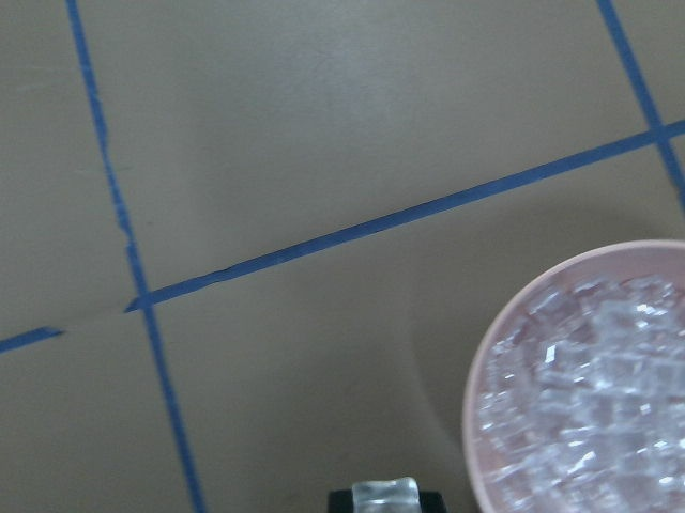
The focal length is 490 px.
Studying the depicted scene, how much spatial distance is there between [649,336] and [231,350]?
0.279 m

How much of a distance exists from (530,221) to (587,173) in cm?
5.3

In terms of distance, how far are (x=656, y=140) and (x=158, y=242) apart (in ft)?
1.238

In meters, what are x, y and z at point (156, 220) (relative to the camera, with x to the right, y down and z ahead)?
(-0.148, -0.027, 0.392)

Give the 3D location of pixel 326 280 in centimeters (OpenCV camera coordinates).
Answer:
(-1.3, 1.9, 37.1)

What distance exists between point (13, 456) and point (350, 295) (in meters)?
0.299

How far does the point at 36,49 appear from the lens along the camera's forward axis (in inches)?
16.56

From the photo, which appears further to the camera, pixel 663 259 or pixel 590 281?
pixel 590 281

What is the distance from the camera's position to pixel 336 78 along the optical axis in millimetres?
385

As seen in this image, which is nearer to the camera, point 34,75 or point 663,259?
point 663,259

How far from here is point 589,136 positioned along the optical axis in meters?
0.357

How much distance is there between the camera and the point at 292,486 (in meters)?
0.362

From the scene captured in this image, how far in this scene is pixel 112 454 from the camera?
38.1cm

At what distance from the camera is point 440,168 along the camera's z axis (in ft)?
1.208

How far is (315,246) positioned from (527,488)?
0.694 ft

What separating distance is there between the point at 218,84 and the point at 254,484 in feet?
1.016

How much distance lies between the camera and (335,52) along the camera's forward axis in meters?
0.387

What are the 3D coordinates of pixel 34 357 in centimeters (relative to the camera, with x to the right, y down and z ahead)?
(-24.8, 8.2, 39.6)

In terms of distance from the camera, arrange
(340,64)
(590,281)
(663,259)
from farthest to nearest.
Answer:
(340,64), (590,281), (663,259)

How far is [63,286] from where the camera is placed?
1.303ft

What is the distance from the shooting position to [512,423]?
0.300 m

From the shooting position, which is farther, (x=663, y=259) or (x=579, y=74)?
(x=579, y=74)

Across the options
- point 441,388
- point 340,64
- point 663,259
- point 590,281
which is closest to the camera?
point 663,259
